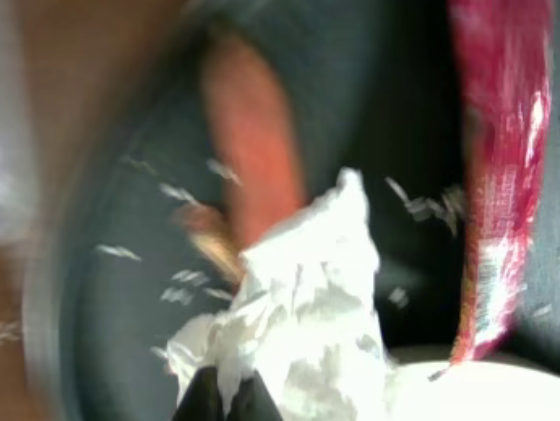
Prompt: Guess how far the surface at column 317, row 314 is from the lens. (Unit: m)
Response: 0.124m

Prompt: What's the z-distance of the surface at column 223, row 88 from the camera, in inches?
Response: 5.9in

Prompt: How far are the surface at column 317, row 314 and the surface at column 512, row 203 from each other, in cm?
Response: 8.2cm

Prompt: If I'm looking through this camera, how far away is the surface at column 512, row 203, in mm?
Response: 170mm

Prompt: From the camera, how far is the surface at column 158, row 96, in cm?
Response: 16.3cm

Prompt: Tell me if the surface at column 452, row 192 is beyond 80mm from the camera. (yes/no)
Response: Yes

